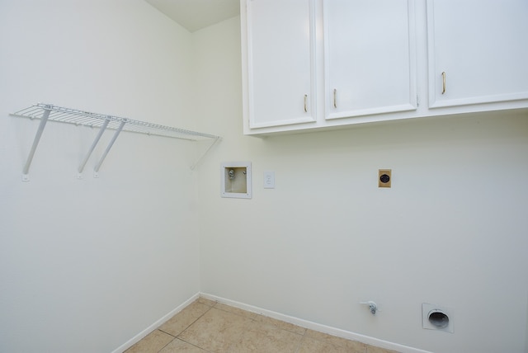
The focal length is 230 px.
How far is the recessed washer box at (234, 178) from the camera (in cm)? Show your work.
Edges: (237, 161), (237, 198)
True size ≈ 31.3 cm
Size in the image = 198 - 161 = 37 px
Depth = focal length · true size / size in the image = 230 · 31.3 / 37 = 194.6 cm
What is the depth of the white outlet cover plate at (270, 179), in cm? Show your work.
Edges: (269, 171), (269, 188)
True size ≈ 13.6 cm
Size in the image = 188 - 171 = 17 px
Depth = focal length · true size / size in the image = 230 · 13.6 / 17 = 184.0 cm
